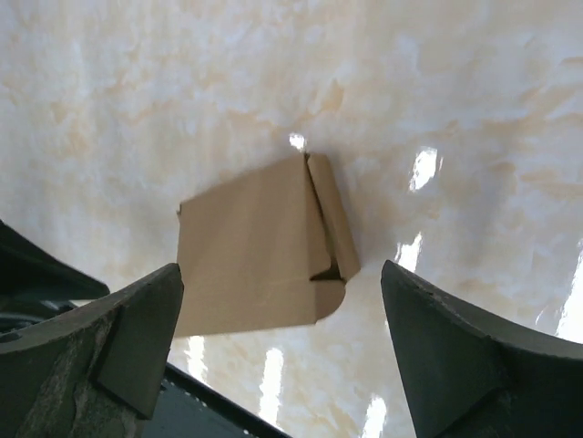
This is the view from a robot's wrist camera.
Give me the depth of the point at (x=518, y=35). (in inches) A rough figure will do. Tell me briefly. The point at (x=518, y=35) sits 7 inches from the camera.
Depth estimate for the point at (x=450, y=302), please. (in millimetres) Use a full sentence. The camera sees the point at (x=450, y=302) at a depth of 102 millimetres.
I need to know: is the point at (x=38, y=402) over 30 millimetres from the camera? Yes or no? yes
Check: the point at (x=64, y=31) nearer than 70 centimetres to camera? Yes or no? yes
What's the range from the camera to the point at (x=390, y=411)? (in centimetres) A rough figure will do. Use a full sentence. From the lens, the point at (x=390, y=411) is about 25 centimetres away.
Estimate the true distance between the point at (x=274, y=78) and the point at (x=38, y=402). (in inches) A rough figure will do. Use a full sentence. A straight line from the point at (x=274, y=78) to the point at (x=38, y=402) would be 9 inches long.
